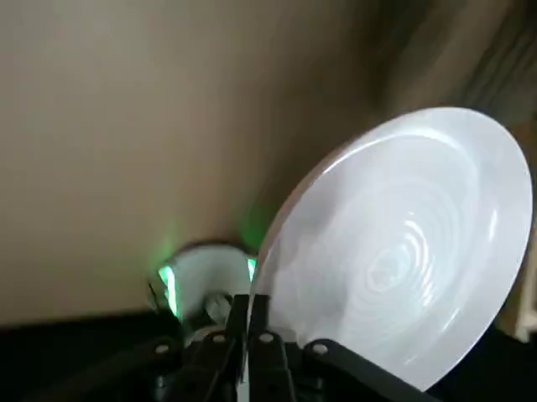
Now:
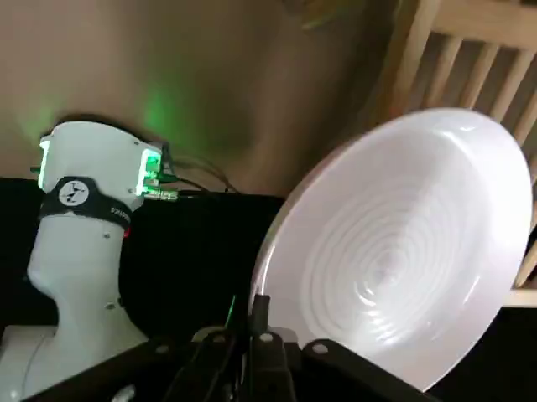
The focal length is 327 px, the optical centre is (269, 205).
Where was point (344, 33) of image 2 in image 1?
hidden
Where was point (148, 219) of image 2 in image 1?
hidden
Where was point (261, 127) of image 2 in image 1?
hidden
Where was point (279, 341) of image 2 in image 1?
on the gripper
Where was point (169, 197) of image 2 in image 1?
hidden
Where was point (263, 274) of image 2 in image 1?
moved
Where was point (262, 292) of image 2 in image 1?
on the gripper
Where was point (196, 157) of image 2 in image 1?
hidden
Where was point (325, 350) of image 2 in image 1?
on the gripper
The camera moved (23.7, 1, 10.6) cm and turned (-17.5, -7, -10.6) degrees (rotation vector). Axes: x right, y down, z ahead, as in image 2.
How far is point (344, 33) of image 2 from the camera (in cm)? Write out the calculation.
Same point in image 1: hidden, so can't triangulate
Depth ≈ 33.6 cm
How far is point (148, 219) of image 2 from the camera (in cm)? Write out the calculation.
Same point in image 1: hidden, so can't triangulate
Depth ≈ 61.7 cm
